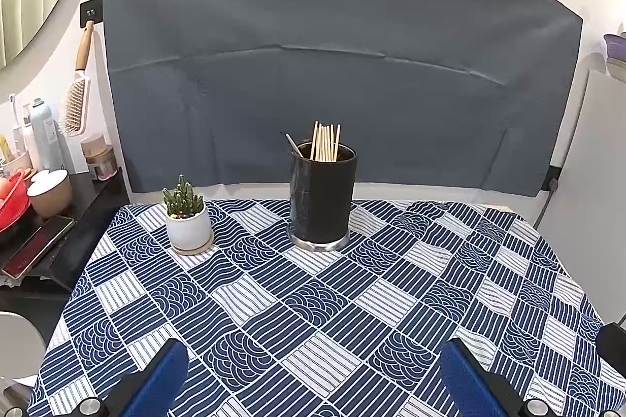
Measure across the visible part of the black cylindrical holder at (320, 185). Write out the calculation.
True span ≈ 10.2 cm
Edges: (290, 194), (351, 199)
Span in the image = √((351 - 290)² + (199 - 194)²) = 61 px
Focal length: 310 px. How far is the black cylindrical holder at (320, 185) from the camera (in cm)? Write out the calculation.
Depth = focal length × true span / span in the image = 310 × 10.2 / 61 = 51.8 cm
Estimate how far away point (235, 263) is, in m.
0.509
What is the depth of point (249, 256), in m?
0.521
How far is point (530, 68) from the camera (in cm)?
54.7
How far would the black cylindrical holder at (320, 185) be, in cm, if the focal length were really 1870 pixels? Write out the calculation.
Depth = focal length × true span / span in the image = 1870 × 10.2 / 61 = 312.7 cm
